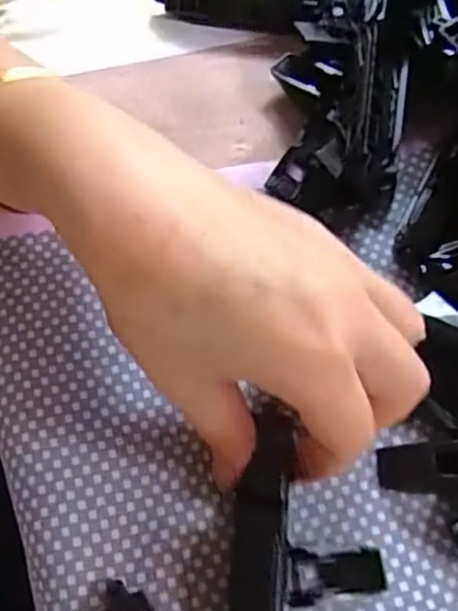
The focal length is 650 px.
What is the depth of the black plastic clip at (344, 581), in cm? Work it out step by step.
Endpoints: (289, 577), (386, 577)
Actual span ≈ 3.3 cm
Span in the image = 386 - 289 = 97 px
Distance = focal length * actual span / span in the image = 650 * 3.3 / 97 = 22.1 cm
